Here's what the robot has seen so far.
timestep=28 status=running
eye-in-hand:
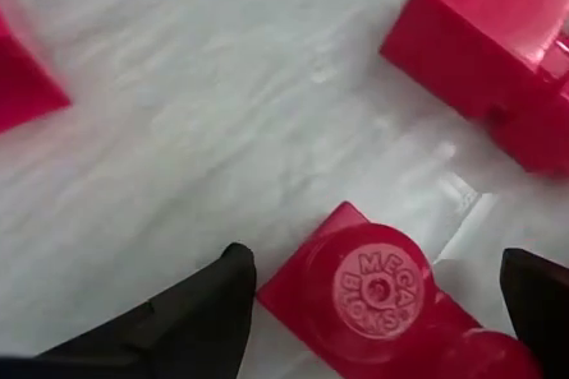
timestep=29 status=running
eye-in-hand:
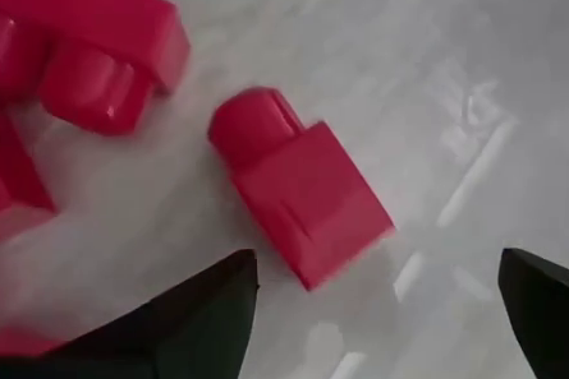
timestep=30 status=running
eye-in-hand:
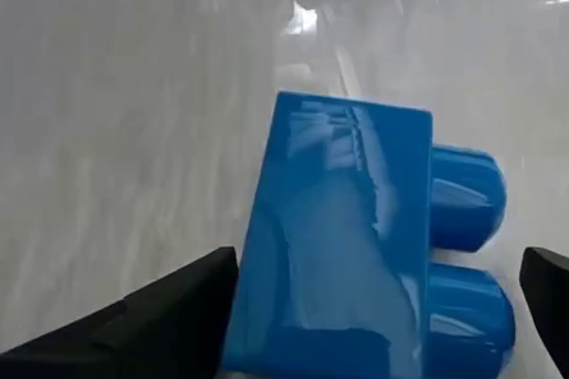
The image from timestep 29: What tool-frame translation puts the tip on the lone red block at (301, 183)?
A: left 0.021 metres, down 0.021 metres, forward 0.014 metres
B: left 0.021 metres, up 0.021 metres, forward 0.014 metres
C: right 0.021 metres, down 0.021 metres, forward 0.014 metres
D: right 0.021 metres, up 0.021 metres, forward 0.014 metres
B
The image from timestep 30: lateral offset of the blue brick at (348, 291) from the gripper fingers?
left 0.009 metres
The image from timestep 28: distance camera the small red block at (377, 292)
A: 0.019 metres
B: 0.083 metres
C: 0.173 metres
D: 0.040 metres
B
